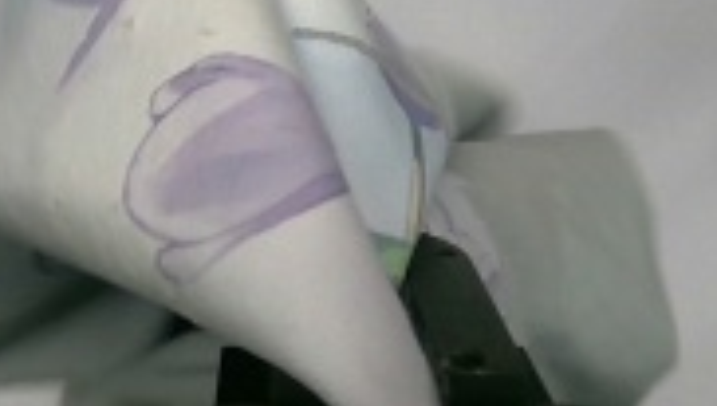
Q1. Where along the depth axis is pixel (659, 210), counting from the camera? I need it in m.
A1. 0.423 metres

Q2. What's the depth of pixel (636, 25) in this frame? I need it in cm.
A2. 44.7 centimetres

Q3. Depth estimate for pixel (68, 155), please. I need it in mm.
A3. 95 millimetres

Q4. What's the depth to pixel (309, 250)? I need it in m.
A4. 0.082 metres

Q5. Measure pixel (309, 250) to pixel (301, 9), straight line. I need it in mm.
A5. 28 millimetres

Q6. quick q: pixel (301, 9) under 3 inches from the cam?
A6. No

